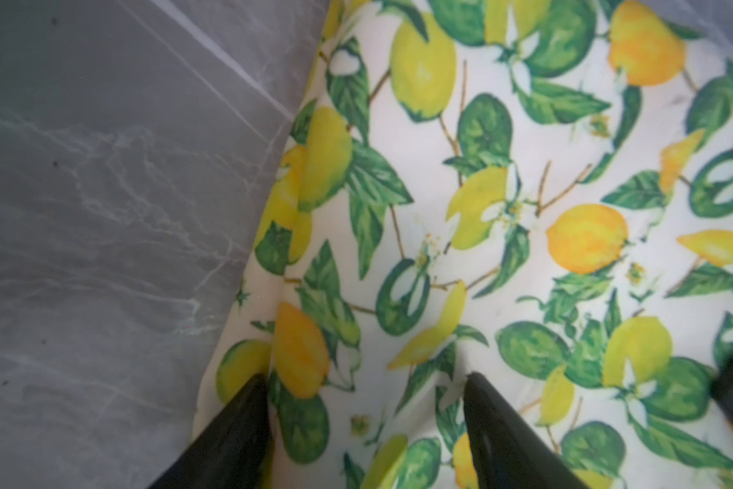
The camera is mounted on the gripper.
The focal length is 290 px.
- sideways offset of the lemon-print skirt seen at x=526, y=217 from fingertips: 5cm to the right
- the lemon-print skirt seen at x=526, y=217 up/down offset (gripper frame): 5cm up
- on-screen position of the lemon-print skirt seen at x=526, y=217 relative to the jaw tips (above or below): above
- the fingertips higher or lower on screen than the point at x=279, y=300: lower
